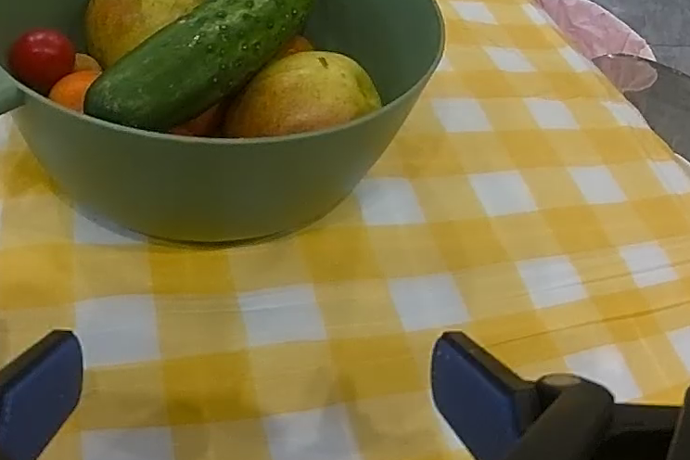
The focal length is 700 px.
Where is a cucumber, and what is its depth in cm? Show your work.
Position in the image: (205, 58)
Edge pixels: (184, 15), (234, 94)
Apparent size = √((234 - 184)² + (94 - 15)²) = 93 px
Real size ≈ 3.6 cm
Distance from the camera = focal length · real size / apparent size = 700 · 3.6 / 93 = 27.1 cm
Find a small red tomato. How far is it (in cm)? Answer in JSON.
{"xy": [43, 54], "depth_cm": 27.9}
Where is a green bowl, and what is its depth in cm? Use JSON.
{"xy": [214, 184], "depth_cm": 22.8}
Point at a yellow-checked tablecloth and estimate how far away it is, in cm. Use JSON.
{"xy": [502, 249], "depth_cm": 28.3}
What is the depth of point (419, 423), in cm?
22.2
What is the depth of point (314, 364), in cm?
23.5
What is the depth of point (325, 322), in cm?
24.9
